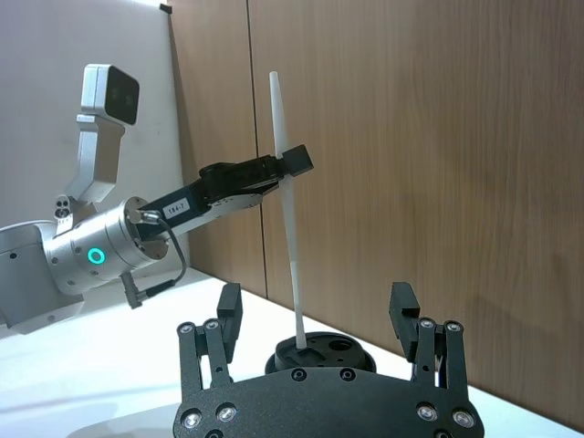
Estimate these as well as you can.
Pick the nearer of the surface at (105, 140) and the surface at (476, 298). The surface at (105, 140).
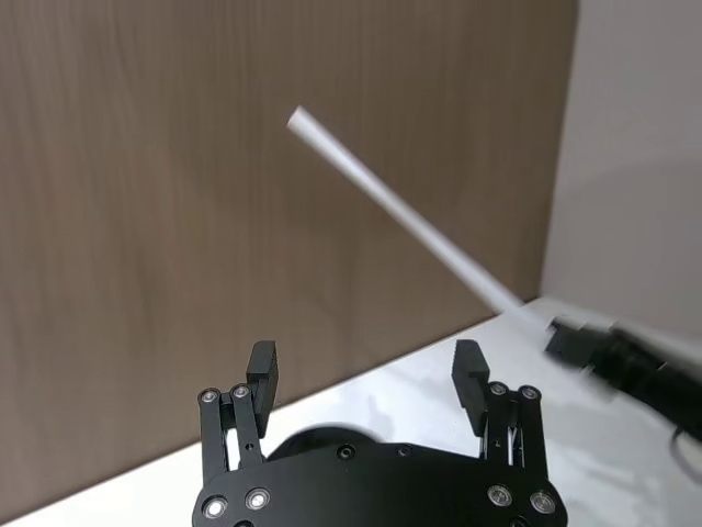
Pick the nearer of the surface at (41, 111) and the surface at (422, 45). The surface at (41, 111).
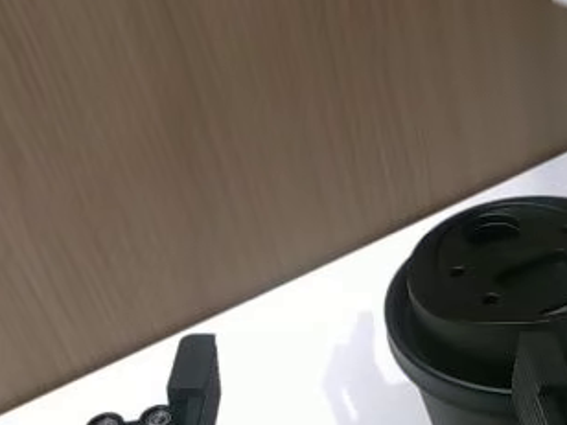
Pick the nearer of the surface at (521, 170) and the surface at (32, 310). The surface at (32, 310).
